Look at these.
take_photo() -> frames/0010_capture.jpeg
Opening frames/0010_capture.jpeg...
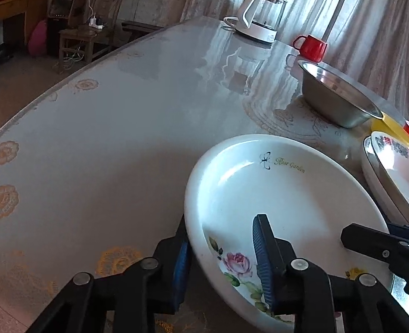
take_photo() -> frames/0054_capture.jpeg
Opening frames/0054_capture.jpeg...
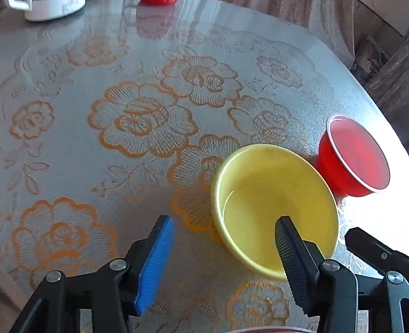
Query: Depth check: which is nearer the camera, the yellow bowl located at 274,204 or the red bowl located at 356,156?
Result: The yellow bowl.
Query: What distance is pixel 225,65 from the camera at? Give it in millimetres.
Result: 322 mm.
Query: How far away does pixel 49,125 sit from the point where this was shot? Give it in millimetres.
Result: 190 mm.
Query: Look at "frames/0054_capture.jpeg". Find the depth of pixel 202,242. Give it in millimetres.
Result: 176 mm.
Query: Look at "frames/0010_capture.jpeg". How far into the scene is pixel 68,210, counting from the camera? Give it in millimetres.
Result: 117 mm.
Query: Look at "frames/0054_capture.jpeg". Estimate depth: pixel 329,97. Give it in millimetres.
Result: 372 mm.
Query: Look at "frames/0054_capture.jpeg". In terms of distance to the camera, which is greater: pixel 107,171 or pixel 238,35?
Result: Pixel 238,35.
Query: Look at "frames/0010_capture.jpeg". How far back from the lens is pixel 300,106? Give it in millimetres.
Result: 315 mm.
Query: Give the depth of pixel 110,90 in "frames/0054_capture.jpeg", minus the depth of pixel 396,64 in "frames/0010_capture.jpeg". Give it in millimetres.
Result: -1008 mm.
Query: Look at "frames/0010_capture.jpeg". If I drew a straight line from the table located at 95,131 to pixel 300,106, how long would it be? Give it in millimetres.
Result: 280 mm.
